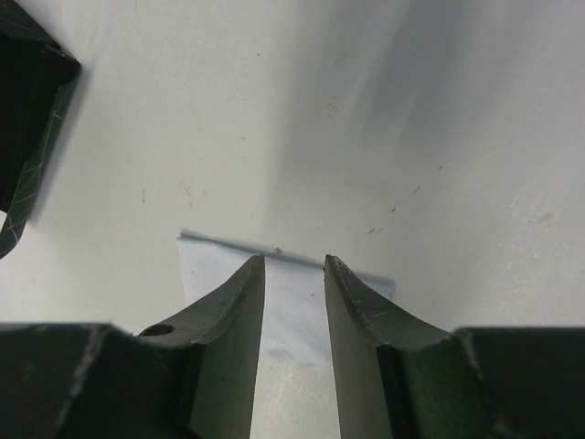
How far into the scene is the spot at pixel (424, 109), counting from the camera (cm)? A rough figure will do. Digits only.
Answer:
16
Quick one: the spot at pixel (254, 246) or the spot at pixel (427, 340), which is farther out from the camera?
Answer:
spot at pixel (254, 246)
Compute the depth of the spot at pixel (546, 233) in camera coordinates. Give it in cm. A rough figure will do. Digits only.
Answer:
15
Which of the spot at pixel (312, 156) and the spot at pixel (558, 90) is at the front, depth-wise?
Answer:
spot at pixel (558, 90)
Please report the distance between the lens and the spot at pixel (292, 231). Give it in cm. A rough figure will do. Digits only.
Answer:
20
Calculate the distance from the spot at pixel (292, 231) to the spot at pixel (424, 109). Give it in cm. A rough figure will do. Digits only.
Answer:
9
